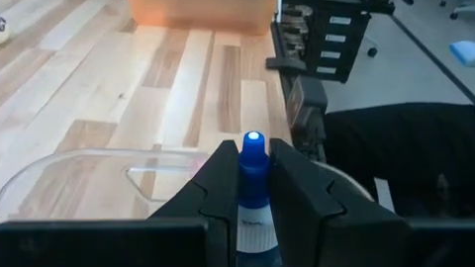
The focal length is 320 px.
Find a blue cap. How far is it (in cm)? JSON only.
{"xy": [253, 158], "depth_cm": 9.8}
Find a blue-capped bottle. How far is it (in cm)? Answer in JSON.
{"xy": [257, 246], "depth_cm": 9.9}
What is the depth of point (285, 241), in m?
0.08
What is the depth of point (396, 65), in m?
2.50
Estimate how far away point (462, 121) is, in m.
0.65
